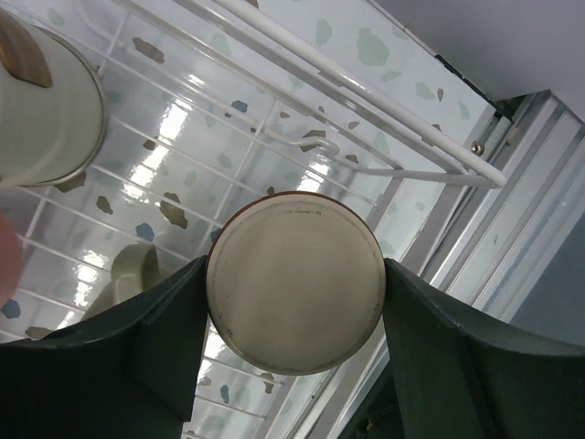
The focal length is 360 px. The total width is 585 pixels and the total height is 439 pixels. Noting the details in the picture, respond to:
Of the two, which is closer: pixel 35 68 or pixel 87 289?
pixel 35 68

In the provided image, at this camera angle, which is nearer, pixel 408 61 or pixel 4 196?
pixel 4 196

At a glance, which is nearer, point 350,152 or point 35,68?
point 35,68

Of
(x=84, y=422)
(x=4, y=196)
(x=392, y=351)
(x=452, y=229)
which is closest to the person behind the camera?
(x=84, y=422)

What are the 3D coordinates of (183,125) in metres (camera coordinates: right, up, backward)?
(-0.077, 0.065, -0.236)

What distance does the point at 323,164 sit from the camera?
258mm

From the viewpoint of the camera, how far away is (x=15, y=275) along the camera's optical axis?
0.616 ft

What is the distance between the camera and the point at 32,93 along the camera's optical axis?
120 millimetres

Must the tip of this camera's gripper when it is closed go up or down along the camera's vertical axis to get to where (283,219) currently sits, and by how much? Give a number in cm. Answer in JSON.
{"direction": "up", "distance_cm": 2.0}

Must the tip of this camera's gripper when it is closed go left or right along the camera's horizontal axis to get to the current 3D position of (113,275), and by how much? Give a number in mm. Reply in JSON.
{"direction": "left", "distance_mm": 83}

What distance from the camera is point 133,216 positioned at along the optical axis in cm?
24.0

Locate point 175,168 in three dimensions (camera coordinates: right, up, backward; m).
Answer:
(-0.083, 0.038, -0.240)

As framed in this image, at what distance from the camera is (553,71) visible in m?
0.25

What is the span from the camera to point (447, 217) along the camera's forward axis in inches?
6.44

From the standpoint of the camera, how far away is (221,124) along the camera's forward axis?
9.46 inches

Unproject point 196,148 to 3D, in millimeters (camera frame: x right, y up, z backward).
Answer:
(-69, 51, -240)

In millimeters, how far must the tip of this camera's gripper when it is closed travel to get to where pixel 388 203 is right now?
91

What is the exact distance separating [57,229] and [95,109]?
10.5 centimetres

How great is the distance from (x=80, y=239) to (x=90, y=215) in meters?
0.02

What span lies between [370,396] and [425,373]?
242 millimetres

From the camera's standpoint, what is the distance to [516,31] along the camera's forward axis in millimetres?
238

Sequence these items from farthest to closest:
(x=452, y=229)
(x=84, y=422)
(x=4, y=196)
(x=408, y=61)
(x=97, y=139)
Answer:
(x=452, y=229) → (x=408, y=61) → (x=4, y=196) → (x=97, y=139) → (x=84, y=422)

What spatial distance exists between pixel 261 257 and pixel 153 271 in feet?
0.27

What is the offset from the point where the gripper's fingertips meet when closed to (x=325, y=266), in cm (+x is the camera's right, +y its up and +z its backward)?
(1.1, 0.3, 2.1)

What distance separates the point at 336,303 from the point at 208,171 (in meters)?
0.15

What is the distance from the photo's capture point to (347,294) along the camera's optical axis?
130 mm

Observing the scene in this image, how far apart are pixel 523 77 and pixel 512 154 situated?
0.06m
